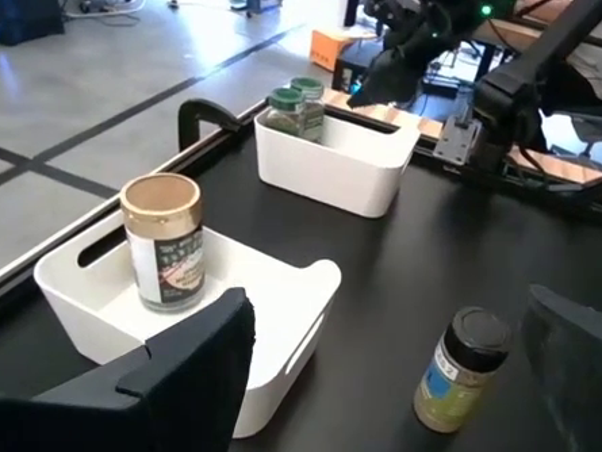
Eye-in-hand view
Question: Out of point (598, 307) and point (549, 199), which is closer in?
Answer: Point (598, 307).

Question: Find the distance between point (115, 22) and the camera. A rough figure will do.
Answer: 3.80 meters.

Question: is point (190, 159) closer than 1 meter to the camera
Reply YES or NO.
Answer: YES.

Question: Estimate how far point (598, 307) lies from point (456, 451) in the physical scene. A rough figure will do.
Answer: 0.27 meters.

Question: How far away does point (493, 355) sit from the point where this was shot? A rough figure will do.
Answer: 0.28 meters.

Question: From where this photo was taken, how far away is point (456, 451)? A rough figure will do.
Answer: 0.33 meters.

Question: What is the distance between the camera and point (291, 347)? A rough figure will do.
Answer: 0.29 meters.

